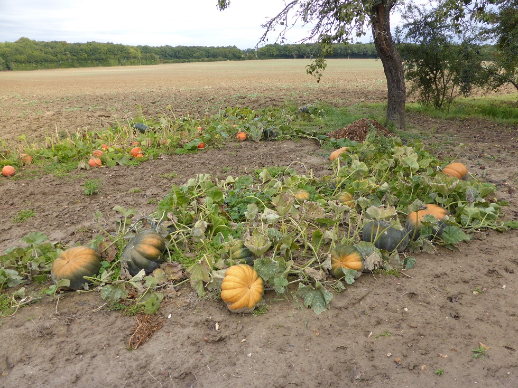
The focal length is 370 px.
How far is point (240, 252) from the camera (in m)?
3.527
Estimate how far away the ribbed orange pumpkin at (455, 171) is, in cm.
535.2
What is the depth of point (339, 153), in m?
6.254
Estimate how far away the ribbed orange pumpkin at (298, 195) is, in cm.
459.4
